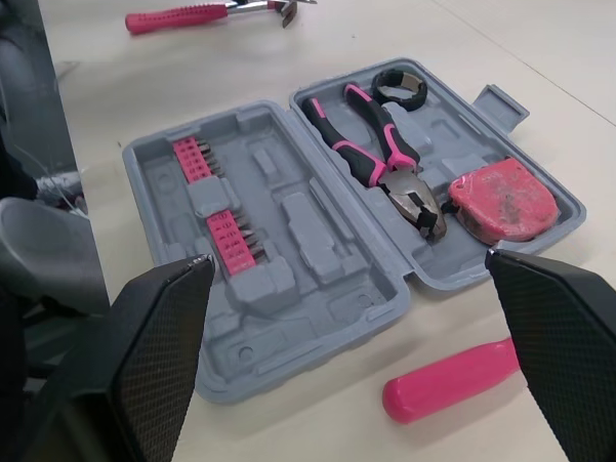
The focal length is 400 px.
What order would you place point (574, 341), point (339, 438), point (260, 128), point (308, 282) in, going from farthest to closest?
point (260, 128), point (308, 282), point (339, 438), point (574, 341)

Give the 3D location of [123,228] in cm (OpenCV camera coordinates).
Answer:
(-12.2, -0.1, 26.6)

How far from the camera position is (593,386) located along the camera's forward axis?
6.3cm

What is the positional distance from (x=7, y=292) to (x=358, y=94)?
0.327m

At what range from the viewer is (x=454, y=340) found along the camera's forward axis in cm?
20.9

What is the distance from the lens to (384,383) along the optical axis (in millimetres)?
198

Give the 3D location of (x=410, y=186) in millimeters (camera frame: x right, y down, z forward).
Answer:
(67, -28, 258)

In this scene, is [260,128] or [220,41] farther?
[220,41]

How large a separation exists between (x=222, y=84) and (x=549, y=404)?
352 mm

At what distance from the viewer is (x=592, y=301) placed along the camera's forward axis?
6.6 cm

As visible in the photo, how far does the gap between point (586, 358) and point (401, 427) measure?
14.1 centimetres

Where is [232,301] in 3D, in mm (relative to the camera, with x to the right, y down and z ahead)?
(-41, 39, 220)

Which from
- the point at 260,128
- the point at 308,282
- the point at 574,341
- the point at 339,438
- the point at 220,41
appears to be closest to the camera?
the point at 574,341

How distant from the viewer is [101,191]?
0.288m

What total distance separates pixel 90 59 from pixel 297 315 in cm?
34.9

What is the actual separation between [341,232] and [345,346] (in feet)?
0.233

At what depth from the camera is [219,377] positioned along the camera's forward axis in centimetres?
19.4

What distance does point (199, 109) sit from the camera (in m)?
0.339

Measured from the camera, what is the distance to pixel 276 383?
0.644 ft

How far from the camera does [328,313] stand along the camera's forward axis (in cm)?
21.7

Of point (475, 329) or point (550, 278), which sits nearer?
point (550, 278)

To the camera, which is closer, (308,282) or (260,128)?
(308,282)

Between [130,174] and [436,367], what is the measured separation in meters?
0.222
